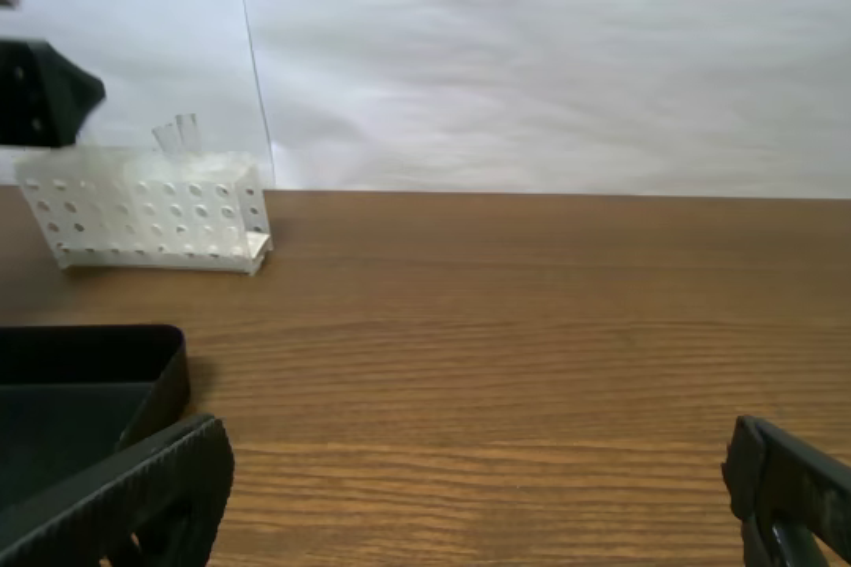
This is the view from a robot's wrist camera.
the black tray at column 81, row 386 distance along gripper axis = 18.8 centimeters.
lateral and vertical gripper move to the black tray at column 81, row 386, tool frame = Left 26.5 centimeters; down 14.3 centimeters.
